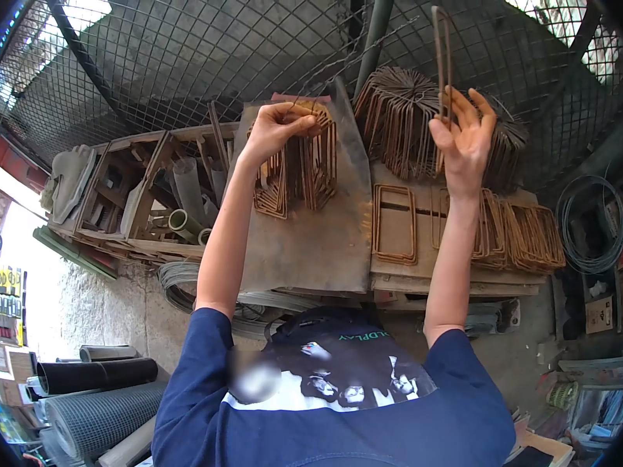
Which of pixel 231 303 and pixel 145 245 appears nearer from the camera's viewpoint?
pixel 231 303

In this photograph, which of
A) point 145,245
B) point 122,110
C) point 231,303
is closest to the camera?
point 231,303

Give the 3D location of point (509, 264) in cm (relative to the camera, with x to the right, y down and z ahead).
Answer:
(52.8, 8.2, 47.0)

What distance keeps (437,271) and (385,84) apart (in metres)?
0.446

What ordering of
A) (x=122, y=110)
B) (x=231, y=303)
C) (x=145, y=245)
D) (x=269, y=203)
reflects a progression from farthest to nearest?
(x=122, y=110), (x=145, y=245), (x=269, y=203), (x=231, y=303)

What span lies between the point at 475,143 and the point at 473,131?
0.022 m

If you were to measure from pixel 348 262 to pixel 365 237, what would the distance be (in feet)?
0.230

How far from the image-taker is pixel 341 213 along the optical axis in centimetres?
55.0

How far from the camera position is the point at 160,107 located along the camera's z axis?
968mm

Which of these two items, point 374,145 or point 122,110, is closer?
point 374,145

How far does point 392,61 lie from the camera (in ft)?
2.190

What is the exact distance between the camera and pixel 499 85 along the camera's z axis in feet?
1.863

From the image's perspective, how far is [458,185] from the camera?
24.1cm

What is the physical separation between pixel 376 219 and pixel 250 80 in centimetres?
78.6

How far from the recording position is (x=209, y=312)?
301 mm

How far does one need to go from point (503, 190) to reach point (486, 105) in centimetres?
56.8

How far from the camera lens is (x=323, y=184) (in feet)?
1.926

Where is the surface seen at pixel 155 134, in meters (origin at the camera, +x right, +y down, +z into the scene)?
(-0.810, -0.517, 0.974)

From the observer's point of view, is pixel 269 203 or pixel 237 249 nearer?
pixel 237 249

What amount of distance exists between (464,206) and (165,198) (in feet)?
3.996

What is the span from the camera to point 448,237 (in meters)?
0.303

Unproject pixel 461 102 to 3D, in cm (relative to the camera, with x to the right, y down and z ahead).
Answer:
(20.1, -17.5, 23.8)

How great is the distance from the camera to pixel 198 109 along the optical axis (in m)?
1.009
